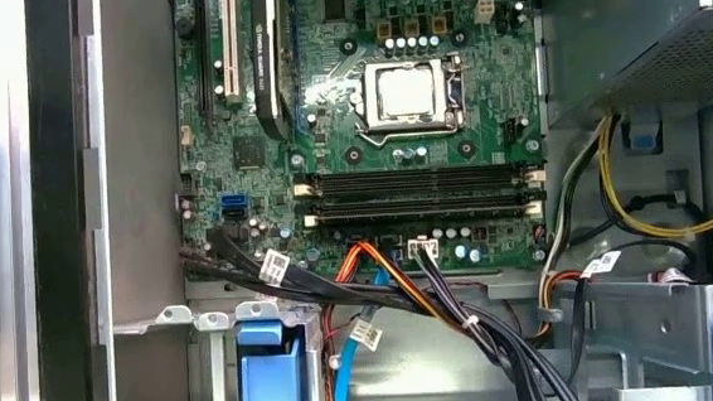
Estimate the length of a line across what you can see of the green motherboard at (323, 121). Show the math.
Real size ≈ 24.4 cm
Endpoints: (180, 121), (539, 121)
Size in the image = 539 − 180 = 359 px
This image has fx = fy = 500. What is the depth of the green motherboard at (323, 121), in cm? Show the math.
Distance = focal length × real size / size in the image = 500 × 24.4 / 359 = 34.0 cm
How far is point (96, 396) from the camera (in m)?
0.19
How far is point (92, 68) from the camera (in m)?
0.19
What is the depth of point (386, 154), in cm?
33.6
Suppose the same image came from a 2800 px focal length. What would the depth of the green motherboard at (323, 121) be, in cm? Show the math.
Distance = focal length × real size / size in the image = 2800 × 24.4 / 359 = 190.3 cm
